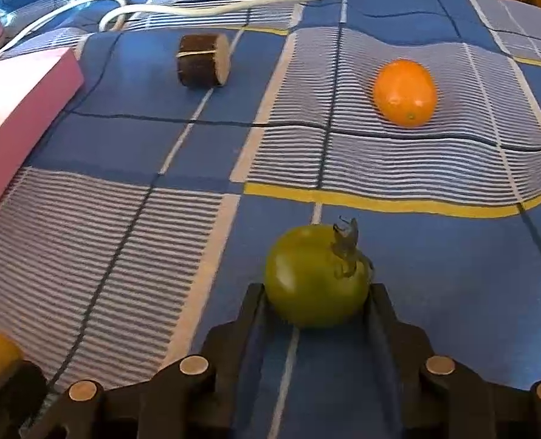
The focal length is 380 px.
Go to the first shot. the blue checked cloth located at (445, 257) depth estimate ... 5.3 inches.
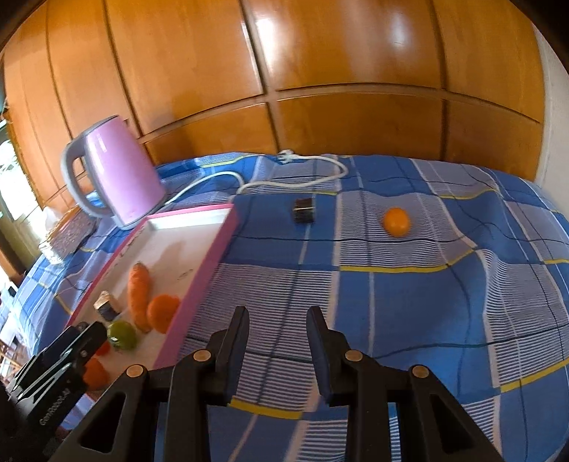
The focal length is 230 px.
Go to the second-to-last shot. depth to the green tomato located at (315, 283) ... 4.1 inches.
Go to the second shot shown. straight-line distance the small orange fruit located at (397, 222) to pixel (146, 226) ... 15.6 inches.
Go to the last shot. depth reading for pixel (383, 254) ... 9.4 inches.
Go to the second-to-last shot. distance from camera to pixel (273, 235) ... 5.9 inches.
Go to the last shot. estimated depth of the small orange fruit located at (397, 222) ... 9.8 inches.
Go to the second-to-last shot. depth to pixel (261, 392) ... 4.4 inches.
